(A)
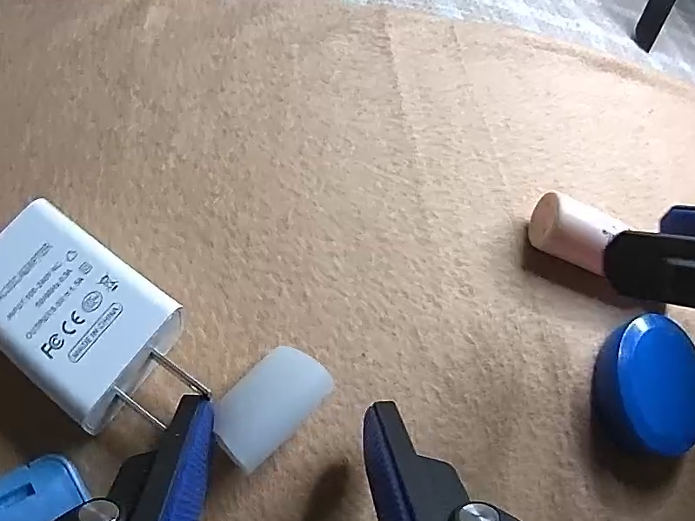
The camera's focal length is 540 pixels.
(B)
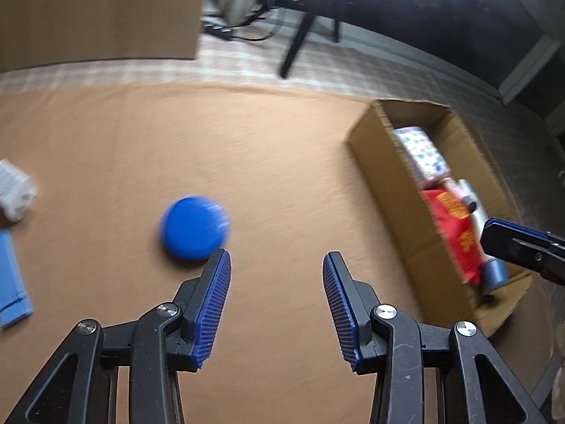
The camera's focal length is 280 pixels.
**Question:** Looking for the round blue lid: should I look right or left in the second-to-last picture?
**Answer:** Right.

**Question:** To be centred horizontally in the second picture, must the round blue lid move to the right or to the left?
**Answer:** Right.

